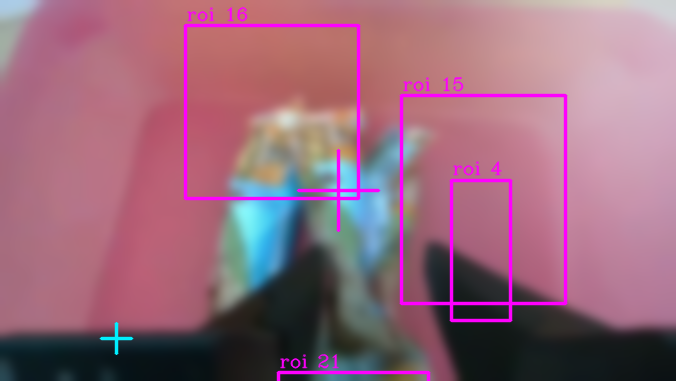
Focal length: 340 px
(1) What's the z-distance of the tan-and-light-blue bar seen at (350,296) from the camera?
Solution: 10.6 centimetres
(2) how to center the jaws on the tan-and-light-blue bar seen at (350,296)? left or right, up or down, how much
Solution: 0.7 centimetres to the left, 1.1 centimetres down
